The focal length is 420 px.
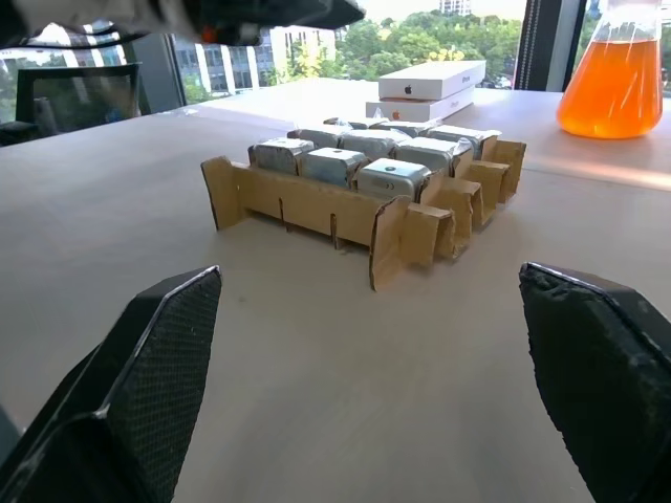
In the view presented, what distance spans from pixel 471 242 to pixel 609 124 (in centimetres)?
27.2

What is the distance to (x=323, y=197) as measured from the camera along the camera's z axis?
10.64 inches

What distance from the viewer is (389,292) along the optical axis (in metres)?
0.221

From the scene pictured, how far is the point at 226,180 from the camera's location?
11.49 inches

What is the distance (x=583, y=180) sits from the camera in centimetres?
33.4

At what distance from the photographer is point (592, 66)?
41.3cm

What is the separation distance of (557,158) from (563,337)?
0.362 meters

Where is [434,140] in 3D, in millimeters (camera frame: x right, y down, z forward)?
(73, -77, 289)

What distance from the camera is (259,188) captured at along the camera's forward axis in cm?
29.3

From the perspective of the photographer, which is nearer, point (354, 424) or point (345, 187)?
point (354, 424)

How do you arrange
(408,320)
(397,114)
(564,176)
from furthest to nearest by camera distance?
(397,114), (564,176), (408,320)

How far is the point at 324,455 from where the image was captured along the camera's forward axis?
0.137m

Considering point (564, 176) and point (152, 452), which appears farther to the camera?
point (564, 176)

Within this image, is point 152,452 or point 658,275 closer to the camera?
point 152,452

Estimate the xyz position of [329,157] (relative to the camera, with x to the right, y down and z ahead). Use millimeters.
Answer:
(-1, -60, 269)

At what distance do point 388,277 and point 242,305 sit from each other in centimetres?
8.1

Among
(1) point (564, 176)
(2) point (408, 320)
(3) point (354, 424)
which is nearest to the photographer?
(3) point (354, 424)

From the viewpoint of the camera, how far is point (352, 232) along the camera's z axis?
0.262 m

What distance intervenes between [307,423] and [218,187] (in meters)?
0.189

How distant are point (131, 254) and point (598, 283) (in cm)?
27.1

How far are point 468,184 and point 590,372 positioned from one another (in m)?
0.197

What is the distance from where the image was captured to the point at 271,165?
0.967 feet

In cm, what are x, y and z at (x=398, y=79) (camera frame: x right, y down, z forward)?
(8.7, -21.9, 52.6)
